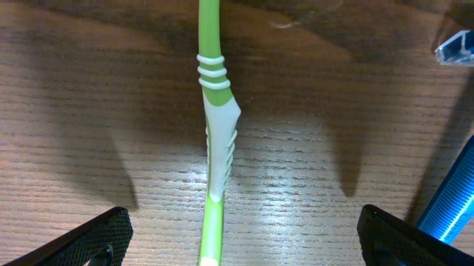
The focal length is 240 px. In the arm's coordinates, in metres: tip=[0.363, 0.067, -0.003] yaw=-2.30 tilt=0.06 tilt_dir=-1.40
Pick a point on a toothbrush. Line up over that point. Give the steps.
Toothbrush: at (221, 107)
Going straight down, the gripper lands at: (235, 202)
Error right in the picture ≈ -0.005 m
Error up in the picture ≈ 0.046 m
Picture right, in the arm's axes = (cos(yaw), sin(yaw)) = (cos(-2.30), sin(-2.30)) = (-0.666, -0.746)
Picture up, in the arm's axes = (-sin(yaw), cos(yaw)) = (0.746, -0.666)
Move = error right * picture right + error up * picture up = -0.005 * (-0.666, -0.746) + 0.046 * (0.746, -0.666) = (0.038, -0.027) m
Target = tip + move = (0.363, 0.067) + (0.038, -0.027) = (0.401, 0.040) m
Distance to move = sqrt(0.038^2 + (-0.027)^2) = 0.047 m
Already lined up (within 0.02 m)? 0.047 >= 0.02, so no
